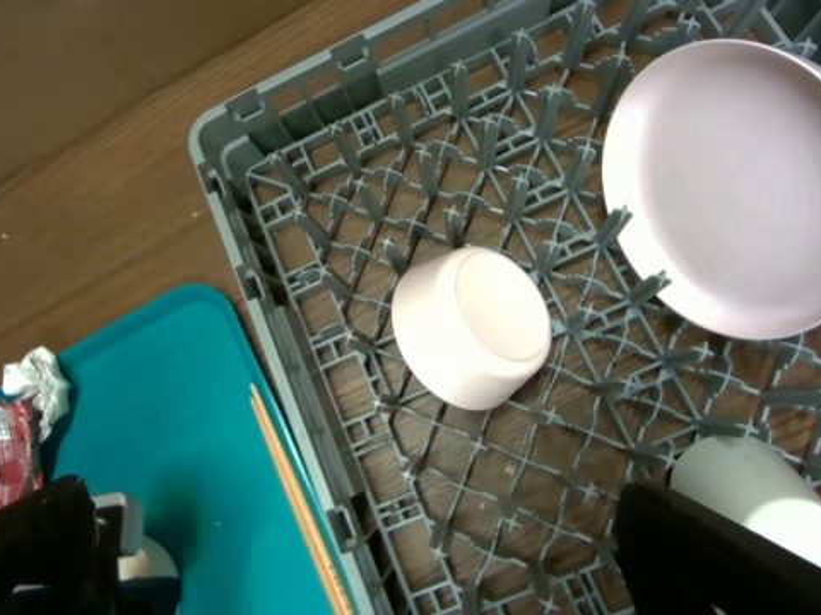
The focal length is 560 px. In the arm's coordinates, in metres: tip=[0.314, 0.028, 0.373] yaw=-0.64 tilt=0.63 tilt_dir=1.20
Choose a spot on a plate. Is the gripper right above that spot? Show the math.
Plate: at (746, 163)
Going straight down, the gripper lands at: (444, 425)
Error right in the image ≈ 0.187 m
Error up in the image ≈ 0.159 m
Image right, in the arm's axes = (cos(yaw), sin(yaw)) = (cos(-0.64), sin(-0.64)) = (0.802, -0.597)
Image up, in the arm's axes = (-sin(yaw), cos(yaw)) = (0.597, 0.802)
Move = error right * image right + error up * image up = 0.187 * (0.802, -0.597) + 0.159 * (0.597, 0.802) = (0.245, 0.016) m
Target = tip + move = (0.314, 0.028) + (0.245, 0.016) = (0.559, 0.044) m
Distance to move = sqrt(0.245^2 + 0.016^2) = 0.246 m
Lined up (within 0.02 m)? 0.246 >= 0.02, so no
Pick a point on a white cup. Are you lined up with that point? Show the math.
White cup: at (469, 308)
Going straight down, the gripper lands at: (444, 425)
Error right in the image ≈ 0.022 m
Error up in the image ≈ 0.079 m
Image right, in the arm's axes = (cos(yaw), sin(yaw)) = (cos(-0.64), sin(-0.64)) = (0.802, -0.597)
Image up, in the arm's axes = (-sin(yaw), cos(yaw)) = (0.597, 0.802)
Move = error right * image right + error up * image up = 0.022 * (0.802, -0.597) + 0.079 * (0.597, 0.802) = (0.065, 0.050) m
Target = tip + move = (0.314, 0.028) + (0.065, 0.050) = (0.379, 0.078) m
Distance to move = sqrt(0.065^2 + 0.050^2) = 0.082 m
Lined up (within 0.02 m)? 0.082 >= 0.02, so no
